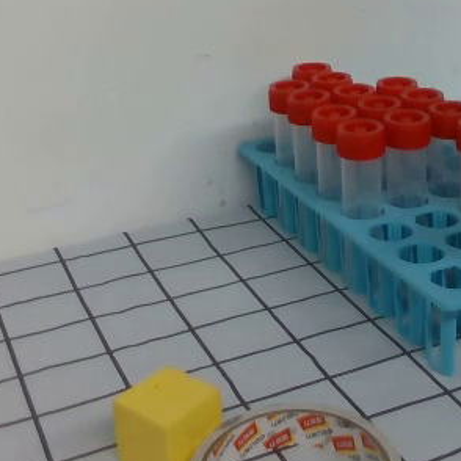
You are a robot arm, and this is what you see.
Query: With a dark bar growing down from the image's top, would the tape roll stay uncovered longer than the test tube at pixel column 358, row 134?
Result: Yes
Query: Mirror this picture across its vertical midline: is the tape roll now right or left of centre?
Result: Left
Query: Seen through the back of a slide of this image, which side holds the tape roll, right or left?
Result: Left
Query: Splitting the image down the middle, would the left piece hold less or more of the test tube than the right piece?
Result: Less
